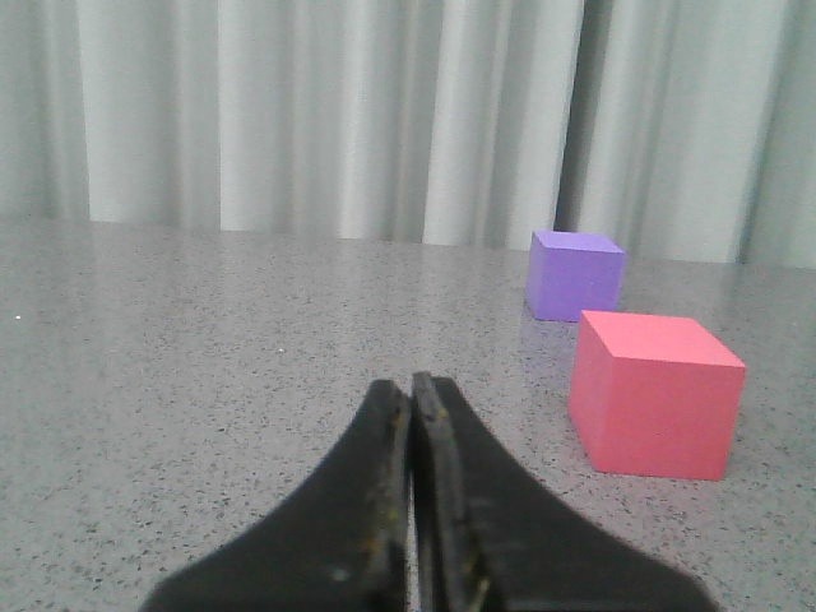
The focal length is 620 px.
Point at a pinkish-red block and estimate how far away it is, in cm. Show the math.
Location: (655, 389)
Opposite edges: (571, 387), (737, 403)
Size in pixels = √((737 − 571)² + (403 − 387)²) = 167 px
Real size ≈ 8.1 cm
Depth = focal length × real size ÷ size in pixels = 620 × 8.1 ÷ 167 = 30.1 cm
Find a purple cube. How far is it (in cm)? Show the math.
Location: (576, 268)
Opposite edges: (528, 273), (620, 280)
Size in pixels = √((620 − 528)² + (280 − 273)²) = 92 px
Real size ≈ 7.1 cm
Depth = focal length × real size ÷ size in pixels = 620 × 7.1 ÷ 92 = 47.8 cm
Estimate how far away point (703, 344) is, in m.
0.298
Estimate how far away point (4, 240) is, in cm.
60.2
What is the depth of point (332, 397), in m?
0.349
